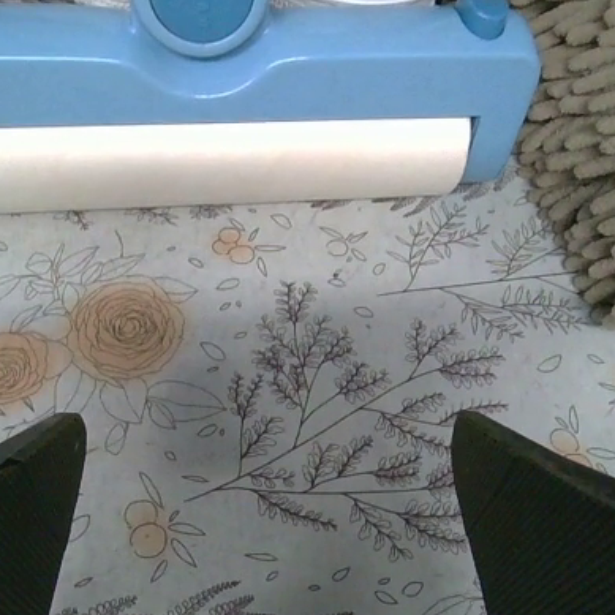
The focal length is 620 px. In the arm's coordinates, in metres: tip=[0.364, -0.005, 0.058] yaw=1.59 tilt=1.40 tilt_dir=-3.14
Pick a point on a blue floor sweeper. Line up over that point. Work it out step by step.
Blue floor sweeper: at (169, 62)
Spot straight below the gripper: (254, 481)
Offset right in the picture ≈ -0.031 m
Offset up in the picture ≈ 0.109 m
Picture right, in the arm's axes = (cos(yaw), sin(yaw)) = (cos(1.59), sin(1.59)) = (-0.019, 1.000)
Picture up, in the arm's axes = (-sin(yaw), cos(yaw)) = (-1.000, -0.019)
Move = offset right × picture right + offset up × picture up = -0.031 × (-0.019, 1.000) + 0.109 × (-1.000, -0.019) = (-0.108, -0.033) m
Goal = tip + move = (0.364, -0.005) + (-0.108, -0.033) = (0.256, -0.038) m
Distance to move = √((-0.108)² + (-0.033)²) = 0.113 m
Lined up to begin with (within 0.02 m)? 0.113 ≥ 0.02, so no
